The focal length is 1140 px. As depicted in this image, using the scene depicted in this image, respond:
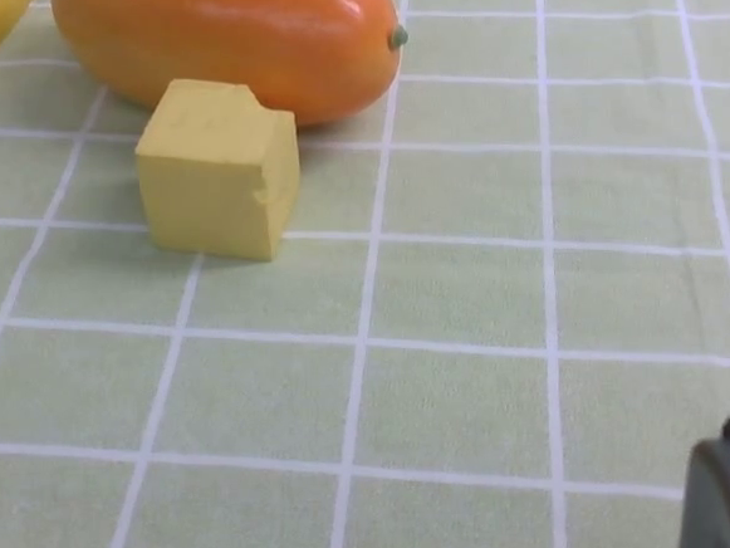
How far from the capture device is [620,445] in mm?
262

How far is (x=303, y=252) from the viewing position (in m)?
0.309

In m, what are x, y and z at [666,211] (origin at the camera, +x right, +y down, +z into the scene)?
(0.081, -0.017, 0.312)

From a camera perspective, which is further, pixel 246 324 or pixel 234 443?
pixel 246 324

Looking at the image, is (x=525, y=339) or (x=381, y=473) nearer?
(x=381, y=473)

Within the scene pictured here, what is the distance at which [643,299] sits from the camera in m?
0.291

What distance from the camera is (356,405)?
27.3 centimetres

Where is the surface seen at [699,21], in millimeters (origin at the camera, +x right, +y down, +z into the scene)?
(108, -81, 371)

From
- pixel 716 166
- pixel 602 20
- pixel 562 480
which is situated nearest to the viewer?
pixel 562 480

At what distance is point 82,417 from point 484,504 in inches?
3.89

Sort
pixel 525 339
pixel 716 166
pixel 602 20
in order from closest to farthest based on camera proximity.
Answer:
1. pixel 525 339
2. pixel 716 166
3. pixel 602 20

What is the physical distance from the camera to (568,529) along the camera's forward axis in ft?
0.812

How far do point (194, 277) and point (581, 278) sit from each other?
0.102 m

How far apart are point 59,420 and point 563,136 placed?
0.538ft

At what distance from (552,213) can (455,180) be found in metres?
0.030

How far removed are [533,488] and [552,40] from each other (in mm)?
171

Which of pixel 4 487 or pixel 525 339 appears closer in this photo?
pixel 4 487

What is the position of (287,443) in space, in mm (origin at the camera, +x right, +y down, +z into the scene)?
(-18, 40, 267)

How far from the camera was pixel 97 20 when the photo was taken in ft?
1.108

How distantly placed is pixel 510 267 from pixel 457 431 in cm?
5.4

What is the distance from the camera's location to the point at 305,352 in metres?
0.285

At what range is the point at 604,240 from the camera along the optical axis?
305mm

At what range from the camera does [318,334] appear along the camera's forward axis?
28.9cm
